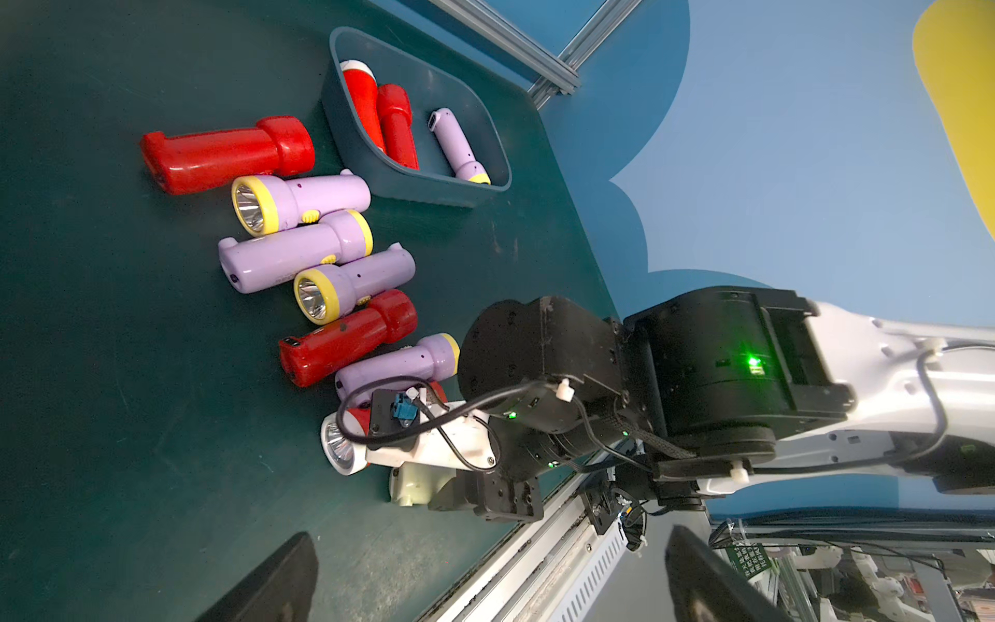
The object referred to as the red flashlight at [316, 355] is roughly 11.9cm long.
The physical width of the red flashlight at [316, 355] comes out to 3.6cm.
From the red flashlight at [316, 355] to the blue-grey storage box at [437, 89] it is 39.9cm.
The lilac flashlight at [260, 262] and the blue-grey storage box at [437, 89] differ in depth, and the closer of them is the lilac flashlight.
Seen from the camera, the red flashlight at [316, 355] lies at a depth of 27.5cm.
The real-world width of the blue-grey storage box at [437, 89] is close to 25.5cm.
